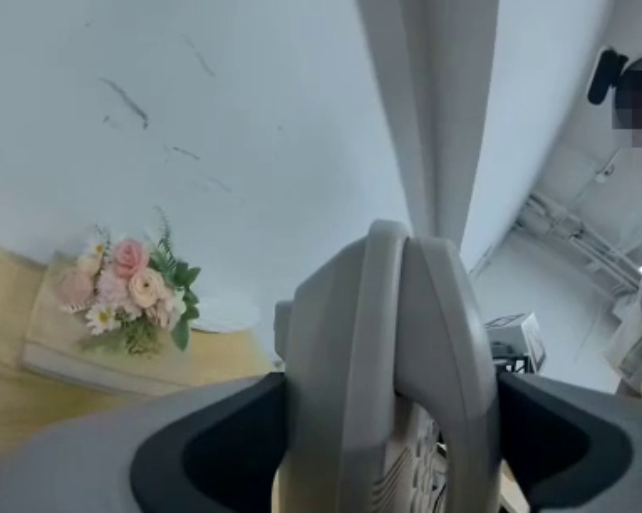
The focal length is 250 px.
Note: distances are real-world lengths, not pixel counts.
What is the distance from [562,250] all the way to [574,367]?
58.76 inches

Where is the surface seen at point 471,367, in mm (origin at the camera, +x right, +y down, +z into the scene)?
(39, 31, 57)

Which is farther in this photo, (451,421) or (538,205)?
(538,205)

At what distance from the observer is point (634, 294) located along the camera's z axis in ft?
4.594

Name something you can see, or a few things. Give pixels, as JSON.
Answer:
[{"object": "telephone", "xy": [391, 448]}]

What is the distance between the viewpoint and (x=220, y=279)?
1.737ft

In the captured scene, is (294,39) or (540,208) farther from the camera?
(540,208)

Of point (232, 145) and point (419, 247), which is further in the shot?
point (232, 145)

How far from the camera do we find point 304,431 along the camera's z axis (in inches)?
3.03

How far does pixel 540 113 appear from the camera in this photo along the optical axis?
0.660 m

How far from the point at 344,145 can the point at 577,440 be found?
21.86 inches

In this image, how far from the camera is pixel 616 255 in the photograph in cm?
146.8

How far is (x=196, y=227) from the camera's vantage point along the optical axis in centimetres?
43.6

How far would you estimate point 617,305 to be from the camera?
161.3 centimetres

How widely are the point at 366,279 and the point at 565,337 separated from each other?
3.481 m

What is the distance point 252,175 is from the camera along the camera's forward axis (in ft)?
1.444

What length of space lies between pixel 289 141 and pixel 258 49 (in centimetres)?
16.0

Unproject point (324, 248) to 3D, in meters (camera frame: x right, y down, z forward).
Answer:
(0.008, -0.020, 0.701)
